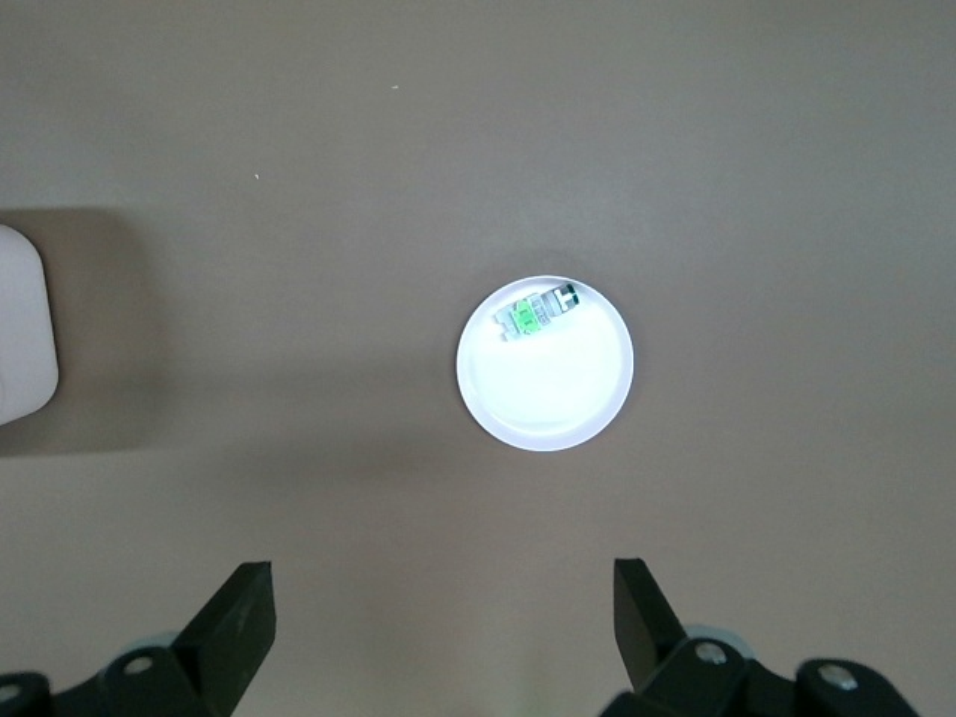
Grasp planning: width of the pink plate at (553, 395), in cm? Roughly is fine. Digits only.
19
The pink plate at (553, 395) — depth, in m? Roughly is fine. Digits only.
0.62
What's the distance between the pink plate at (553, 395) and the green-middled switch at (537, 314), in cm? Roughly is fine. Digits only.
9
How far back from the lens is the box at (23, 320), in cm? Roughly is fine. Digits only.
55
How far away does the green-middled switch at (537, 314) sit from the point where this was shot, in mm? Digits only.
582
